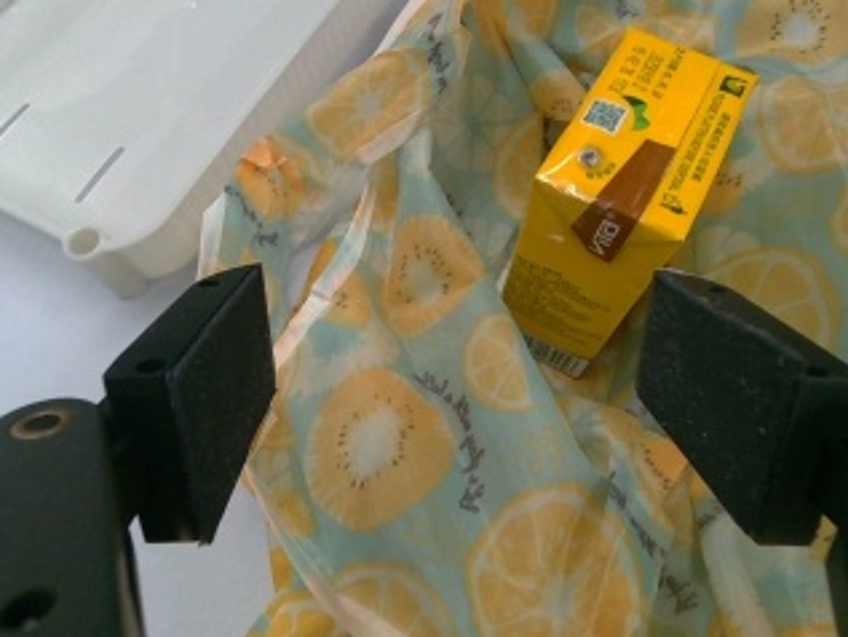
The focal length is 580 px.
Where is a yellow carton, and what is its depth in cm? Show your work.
Location: (624, 177)
Opposite edges: (543, 166), (682, 235)
Size in pixels = sqrt((682 - 543)**2 + (235 - 166)**2) = 155 px
Real size ~ 3.8 cm
Depth = focal length * real size / size in pixels = 580 * 3.8 / 155 = 14.2 cm
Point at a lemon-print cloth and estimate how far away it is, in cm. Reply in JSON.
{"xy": [493, 512], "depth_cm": 15.2}
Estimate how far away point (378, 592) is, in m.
0.144
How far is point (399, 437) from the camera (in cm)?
16.1
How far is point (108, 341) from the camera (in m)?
0.249
